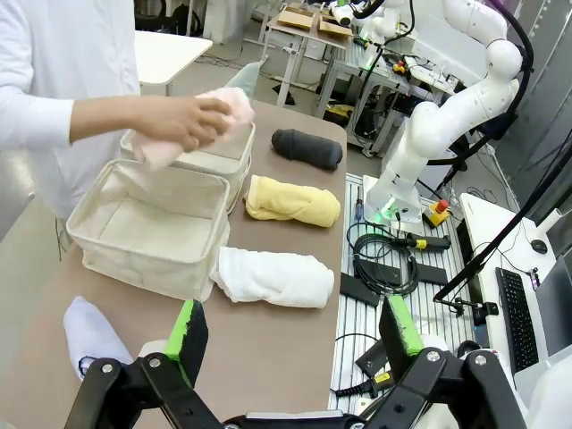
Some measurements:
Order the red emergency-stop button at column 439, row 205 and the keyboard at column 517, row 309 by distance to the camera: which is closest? The keyboard is the nearer one.
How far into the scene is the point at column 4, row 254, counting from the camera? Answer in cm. I'd estimate 131.9cm.
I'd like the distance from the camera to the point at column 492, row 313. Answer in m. Roughly 0.838m.
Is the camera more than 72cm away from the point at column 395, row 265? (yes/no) Yes
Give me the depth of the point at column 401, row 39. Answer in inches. 87.4in or so.
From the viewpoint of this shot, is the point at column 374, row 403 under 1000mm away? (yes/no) Yes
